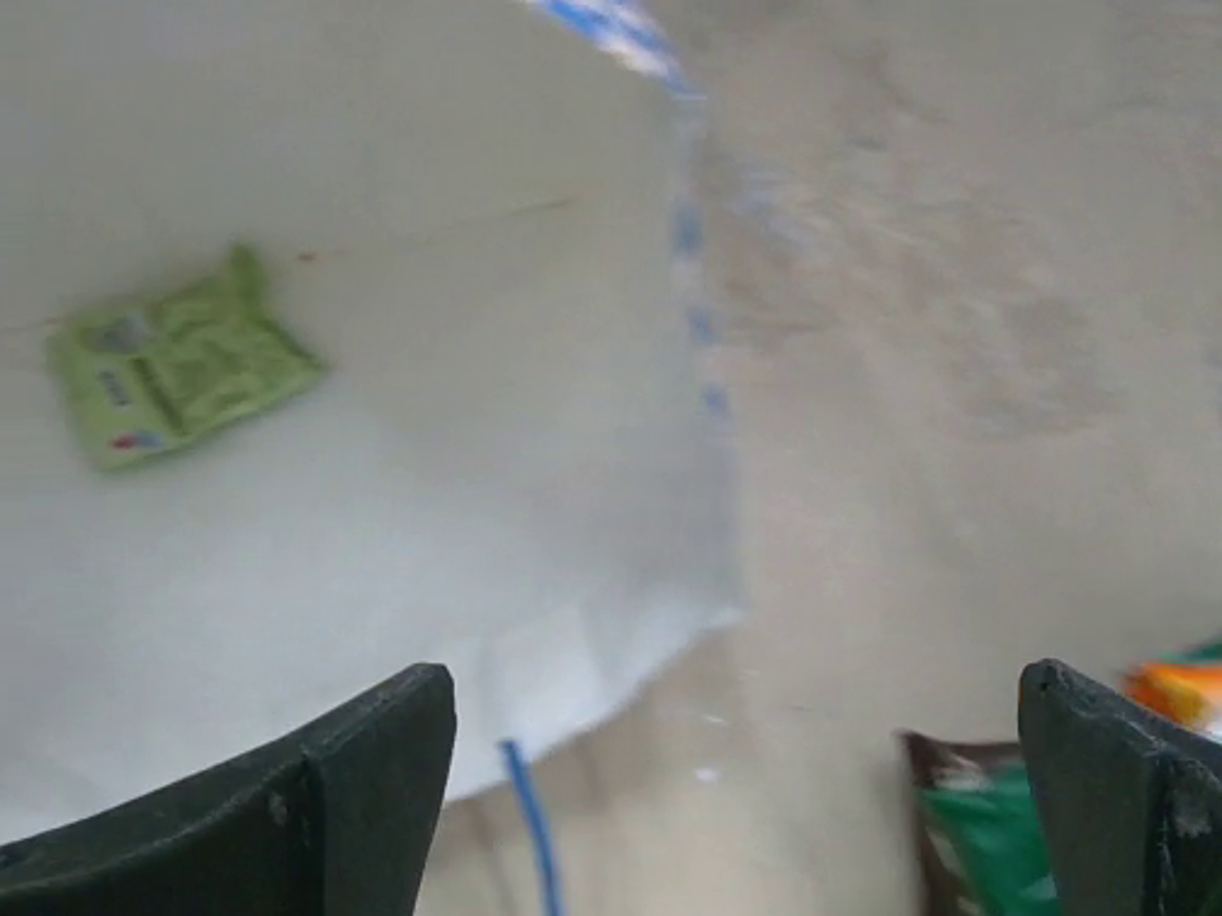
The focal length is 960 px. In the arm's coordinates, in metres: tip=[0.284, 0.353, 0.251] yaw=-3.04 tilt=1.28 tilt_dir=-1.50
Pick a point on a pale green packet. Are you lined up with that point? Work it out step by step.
Pale green packet: at (156, 372)
Where the gripper would land if lowered straight down: (683, 850)
Gap right in the picture ≈ -0.231 m
Gap up in the picture ≈ 0.196 m
Picture right, in the arm's axes = (cos(yaw), sin(yaw)) = (cos(-3.04), sin(-3.04)) = (-0.995, -0.101)
Picture up, in the arm's axes = (-sin(yaw), cos(yaw)) = (0.101, -0.995)
Move = gap right × picture right + gap up × picture up = -0.231 × (-0.995, -0.101) + 0.196 × (0.101, -0.995) = (0.250, -0.172) m
Goal = tip + move = (0.284, 0.353) + (0.250, -0.172) = (0.534, 0.181) m
Length of the move = √(0.250² + (-0.172)²) = 0.303 m
Lined up (within 0.02 m)? 0.303 ≥ 0.02, so no
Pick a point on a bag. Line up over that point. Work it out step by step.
Bag: at (491, 499)
Where the gripper would land if lowered straight down: (683, 850)
Gap right in the picture ≈ -0.083 m
Gap up in the picture ≈ 0.142 m
Picture right, in the arm's axes = (cos(yaw), sin(yaw)) = (cos(-3.04), sin(-3.04)) = (-0.995, -0.101)
Picture up, in the arm's axes = (-sin(yaw), cos(yaw)) = (0.101, -0.995)
Move = gap right × picture right + gap up × picture up = -0.083 × (-0.995, -0.101) + 0.142 × (0.101, -0.995) = (0.097, -0.133) m
Goal = tip + move = (0.284, 0.353) + (0.097, -0.133) = (0.381, 0.220) m
Length of the move = √(0.097² + (-0.133)²) = 0.165 m
Lined up to begin with (within 0.02 m)? 0.165 ≥ 0.02, so no
